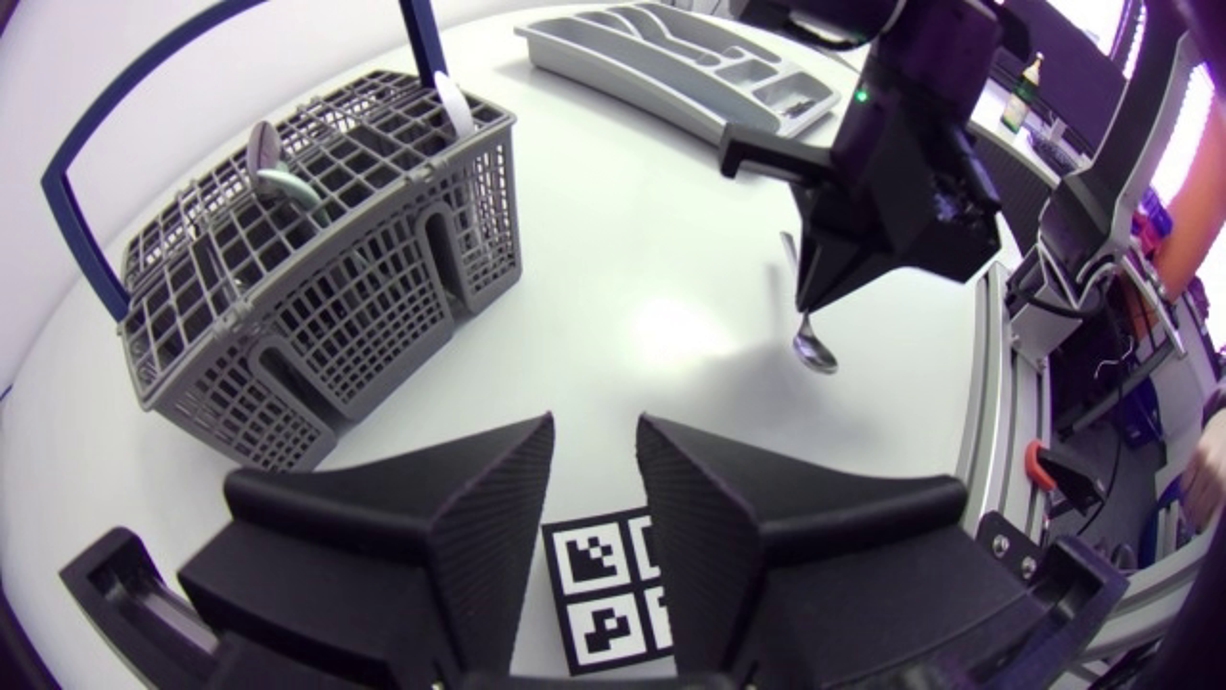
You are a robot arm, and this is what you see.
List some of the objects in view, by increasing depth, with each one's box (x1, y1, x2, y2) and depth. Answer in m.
gray cutlery basket: [119, 71, 521, 472]; 0.139 m
gray cutlery tray: [515, 4, 841, 144]; 0.428 m

